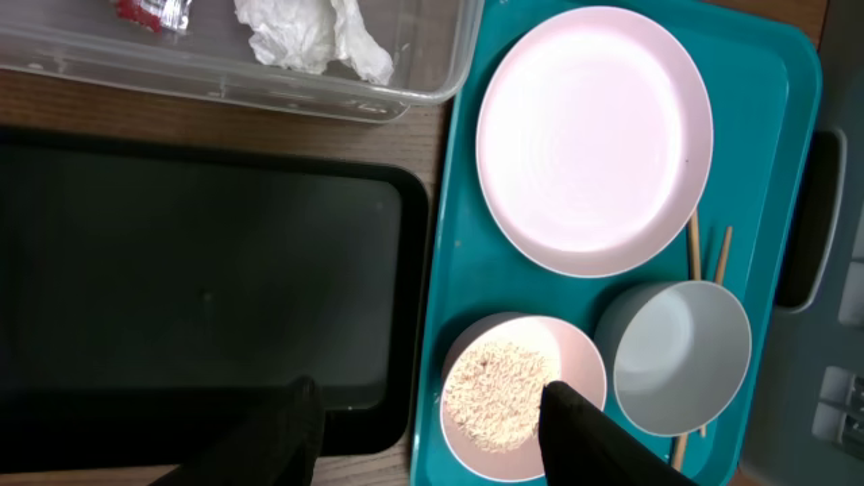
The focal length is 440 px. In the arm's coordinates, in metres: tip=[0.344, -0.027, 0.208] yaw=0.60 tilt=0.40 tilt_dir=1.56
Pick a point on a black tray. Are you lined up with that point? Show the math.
Black tray: at (211, 270)
Where the gripper would land: (359, 253)
Offset right in the image ~ -0.096 m
Offset up in the image ~ -0.009 m
Image right, in the arm's axes = (cos(yaw), sin(yaw)) = (cos(0.60), sin(0.60)) = (0.825, 0.565)
Image up, in the arm's axes = (-sin(yaw), cos(yaw)) = (-0.565, 0.825)
Move = offset right * image right + offset up * image up = -0.096 * (0.825, 0.565) + (-0.009) * (-0.565, 0.825) = (-0.074, -0.062) m
Target = tip + move = (0.344, -0.027) + (-0.074, -0.062) = (0.270, -0.089) m
Length of the move = sqrt((-0.074)**2 + (-0.062)**2) = 0.097 m
Lined up (within 0.02 m)? 0.097 >= 0.02, so no
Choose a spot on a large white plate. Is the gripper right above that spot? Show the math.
Large white plate: at (596, 128)
Where the gripper would land: (359, 253)
Offset right in the image ~ 0.172 m
Offset up in the image ~ 0.090 m
Image right, in the arm's axes = (cos(yaw), sin(yaw)) = (cos(0.60), sin(0.60)) = (0.825, 0.565)
Image up, in the arm's axes = (-sin(yaw), cos(yaw)) = (-0.565, 0.825)
Move = offset right * image right + offset up * image up = 0.172 * (0.825, 0.565) + 0.090 * (-0.565, 0.825) = (0.091, 0.171) m
Target = tip + move = (0.344, -0.027) + (0.091, 0.171) = (0.435, 0.144) m
Length of the move = sqrt(0.091**2 + 0.171**2) = 0.194 m
Lined up (within 0.02 m)? 0.194 >= 0.02, so no
